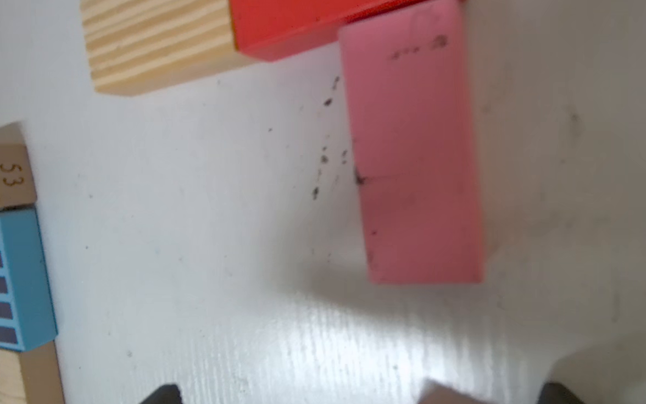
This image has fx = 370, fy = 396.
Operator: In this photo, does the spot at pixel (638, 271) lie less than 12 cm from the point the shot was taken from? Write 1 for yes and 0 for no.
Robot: 1
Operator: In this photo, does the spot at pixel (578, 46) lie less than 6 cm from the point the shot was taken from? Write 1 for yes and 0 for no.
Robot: 0
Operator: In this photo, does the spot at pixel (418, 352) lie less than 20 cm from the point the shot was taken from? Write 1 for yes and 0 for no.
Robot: 1
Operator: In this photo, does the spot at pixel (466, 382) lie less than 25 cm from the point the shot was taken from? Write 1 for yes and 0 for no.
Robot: 1
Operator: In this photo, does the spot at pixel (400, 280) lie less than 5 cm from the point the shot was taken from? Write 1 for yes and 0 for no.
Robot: 0
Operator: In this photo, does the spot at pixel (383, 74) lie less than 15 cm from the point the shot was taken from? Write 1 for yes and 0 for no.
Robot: 1
